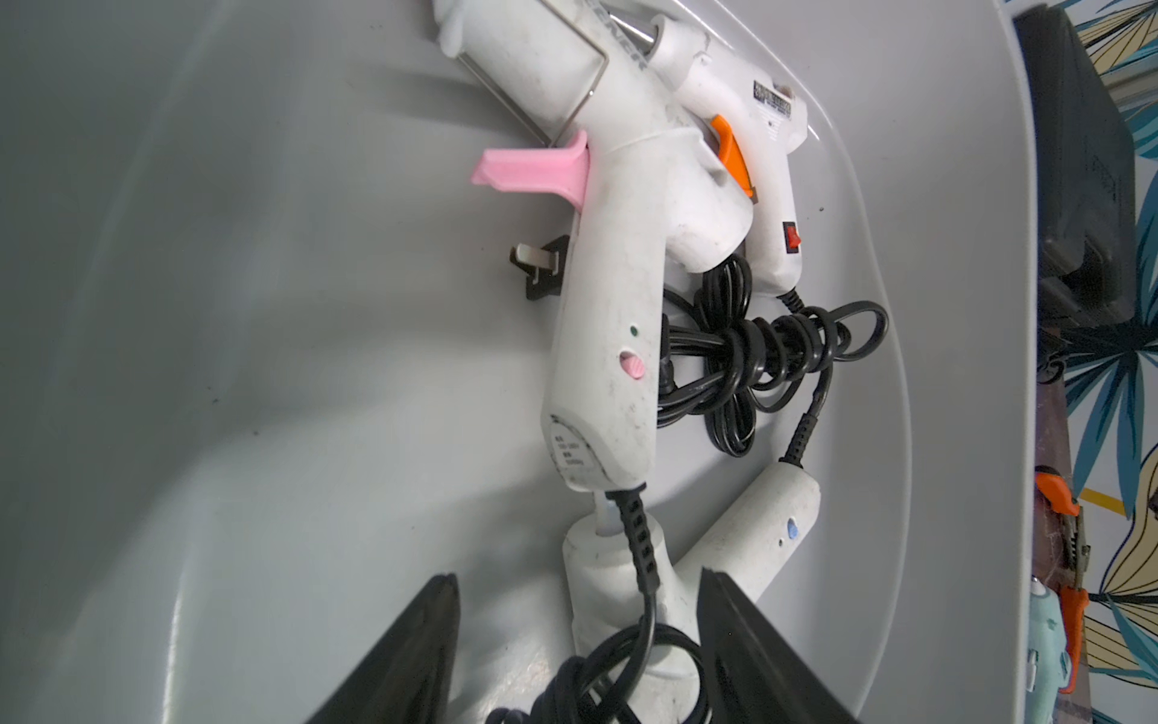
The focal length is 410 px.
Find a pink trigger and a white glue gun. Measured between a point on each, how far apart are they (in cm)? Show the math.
Pink trigger: pixel (512, 169), depth: about 12.5 cm
White glue gun: pixel (653, 192), depth: about 14.5 cm
Gap across the image: about 4.7 cm
Depth gap = 14.5 - 12.5 = 2.0 cm
Total distance = sqrt(gap across the image^2 + depth gap^2) = sqrt(4.7^2 + 2.0^2) = 5.1 cm
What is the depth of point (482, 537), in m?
0.15
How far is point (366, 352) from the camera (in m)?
0.14
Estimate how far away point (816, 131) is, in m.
0.24
